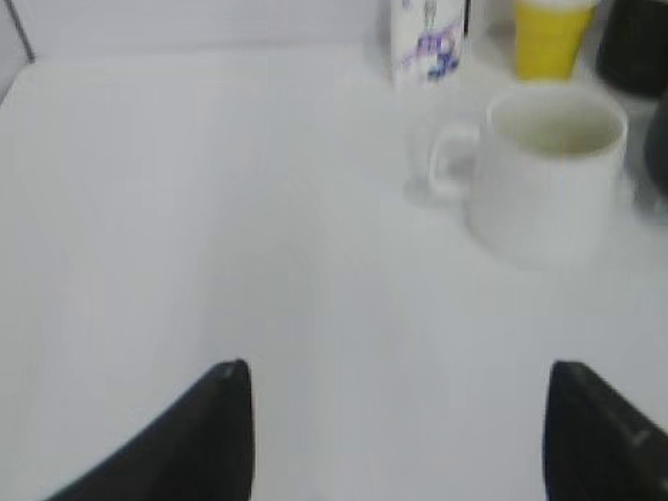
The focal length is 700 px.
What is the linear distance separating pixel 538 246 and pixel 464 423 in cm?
12.1

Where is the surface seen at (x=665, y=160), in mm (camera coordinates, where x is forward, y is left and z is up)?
(451, -219, 59)

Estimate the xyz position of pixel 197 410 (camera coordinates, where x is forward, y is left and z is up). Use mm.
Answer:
(100, 19, -22)

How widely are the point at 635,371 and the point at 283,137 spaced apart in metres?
0.304

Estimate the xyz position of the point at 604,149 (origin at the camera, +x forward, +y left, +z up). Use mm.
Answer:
(414, -163, 61)

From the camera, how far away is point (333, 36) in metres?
0.641

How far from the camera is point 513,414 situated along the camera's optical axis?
1.173 ft

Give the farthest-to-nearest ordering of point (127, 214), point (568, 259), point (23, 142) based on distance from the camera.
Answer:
point (23, 142)
point (127, 214)
point (568, 259)

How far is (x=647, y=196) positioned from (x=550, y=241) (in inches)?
4.36

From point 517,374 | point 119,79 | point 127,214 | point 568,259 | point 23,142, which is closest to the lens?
point 517,374

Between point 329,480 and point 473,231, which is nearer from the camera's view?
point 329,480

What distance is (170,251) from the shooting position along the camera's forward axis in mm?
458

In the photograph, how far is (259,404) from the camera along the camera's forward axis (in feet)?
1.222

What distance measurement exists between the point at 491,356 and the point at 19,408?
0.250 meters

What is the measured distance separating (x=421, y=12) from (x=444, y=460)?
33.7cm

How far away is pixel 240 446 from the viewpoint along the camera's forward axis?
0.371ft

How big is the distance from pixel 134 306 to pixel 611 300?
28.1cm

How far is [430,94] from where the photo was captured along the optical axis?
576 millimetres

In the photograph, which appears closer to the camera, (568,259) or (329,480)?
(329,480)

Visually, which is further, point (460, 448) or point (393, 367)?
point (393, 367)

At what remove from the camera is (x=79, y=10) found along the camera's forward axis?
0.618 m

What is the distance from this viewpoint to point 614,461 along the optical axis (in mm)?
87

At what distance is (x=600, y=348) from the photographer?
38.3 centimetres
